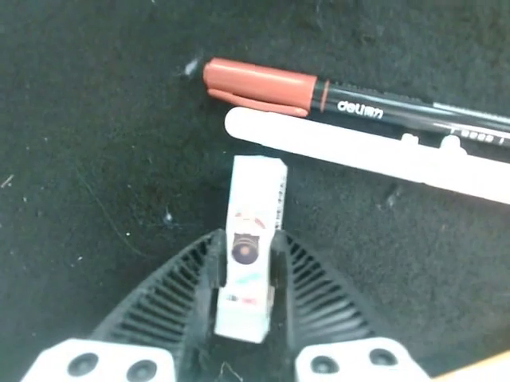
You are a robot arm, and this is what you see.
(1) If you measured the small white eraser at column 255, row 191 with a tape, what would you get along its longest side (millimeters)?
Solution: Roughly 64 mm.
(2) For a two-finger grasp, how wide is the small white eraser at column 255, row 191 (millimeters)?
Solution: Roughly 15 mm.
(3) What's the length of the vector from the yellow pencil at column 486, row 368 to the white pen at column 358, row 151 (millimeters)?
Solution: Roughly 86 mm.
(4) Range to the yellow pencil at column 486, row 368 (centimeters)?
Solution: Roughly 12.2 cm.
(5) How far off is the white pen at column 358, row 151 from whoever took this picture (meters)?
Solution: Roughly 0.128 m.
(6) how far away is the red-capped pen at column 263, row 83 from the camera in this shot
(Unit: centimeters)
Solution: Roughly 13.3 cm.
